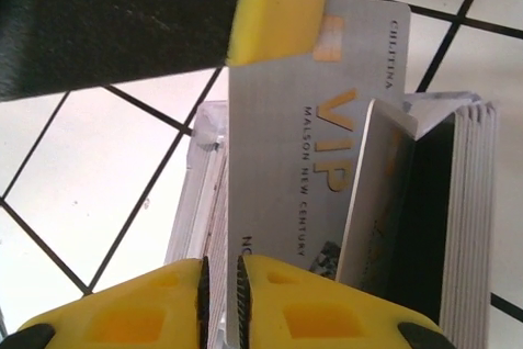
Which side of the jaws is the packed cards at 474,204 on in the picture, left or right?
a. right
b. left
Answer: a.
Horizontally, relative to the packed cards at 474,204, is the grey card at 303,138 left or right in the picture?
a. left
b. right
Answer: a.
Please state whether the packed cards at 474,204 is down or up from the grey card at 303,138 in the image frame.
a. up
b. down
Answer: b.
